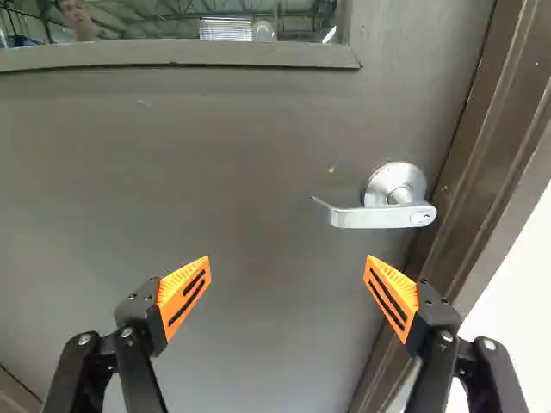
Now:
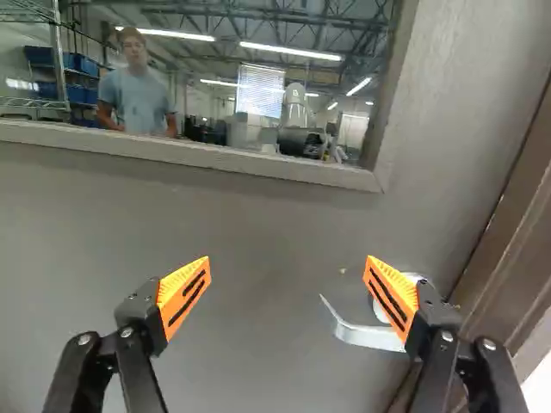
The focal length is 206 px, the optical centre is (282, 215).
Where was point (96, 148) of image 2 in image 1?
[50, 61]
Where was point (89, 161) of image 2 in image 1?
[47, 81]
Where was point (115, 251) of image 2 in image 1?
[97, 183]
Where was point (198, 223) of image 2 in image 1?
[175, 135]
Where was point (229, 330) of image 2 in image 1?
[230, 251]
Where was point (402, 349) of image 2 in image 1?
[393, 223]
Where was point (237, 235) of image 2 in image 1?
[218, 143]
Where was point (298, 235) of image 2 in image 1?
[280, 134]
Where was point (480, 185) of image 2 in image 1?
[459, 48]
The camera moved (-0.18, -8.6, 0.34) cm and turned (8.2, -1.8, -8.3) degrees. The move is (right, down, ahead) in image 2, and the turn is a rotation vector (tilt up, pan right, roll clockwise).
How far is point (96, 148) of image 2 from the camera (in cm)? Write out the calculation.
Match in image 1: (50, 61)
Lens distortion: too large to triangulate
Depth ≈ 22.8 cm
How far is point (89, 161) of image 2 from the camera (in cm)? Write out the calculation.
Match in image 1: (47, 81)
Lens distortion: too large to triangulate
Depth ≈ 23.9 cm
